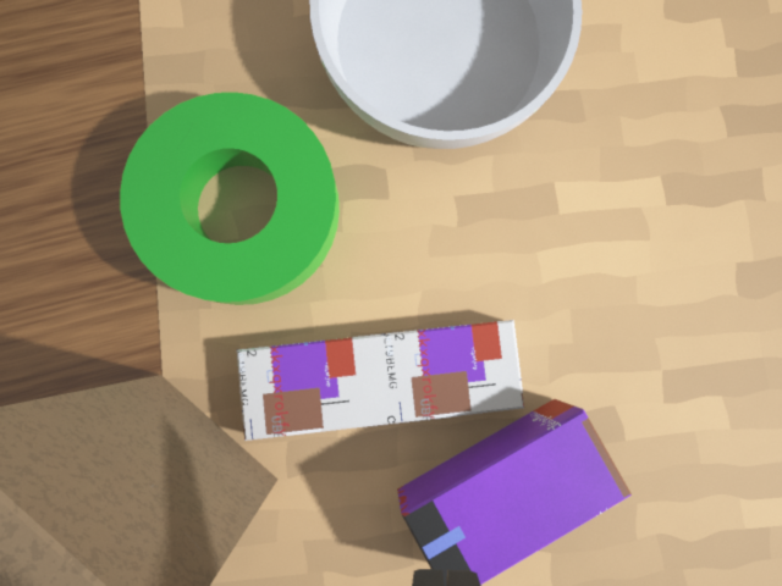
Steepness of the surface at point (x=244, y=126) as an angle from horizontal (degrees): 0
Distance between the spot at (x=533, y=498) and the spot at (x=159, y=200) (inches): 6
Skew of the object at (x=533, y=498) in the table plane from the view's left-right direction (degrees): 29
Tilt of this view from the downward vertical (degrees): 5
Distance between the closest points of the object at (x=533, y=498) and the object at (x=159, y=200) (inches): 3
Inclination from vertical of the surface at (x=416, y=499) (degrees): 1
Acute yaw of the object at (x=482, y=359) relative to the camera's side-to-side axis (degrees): 6
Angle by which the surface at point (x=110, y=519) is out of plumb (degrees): 0
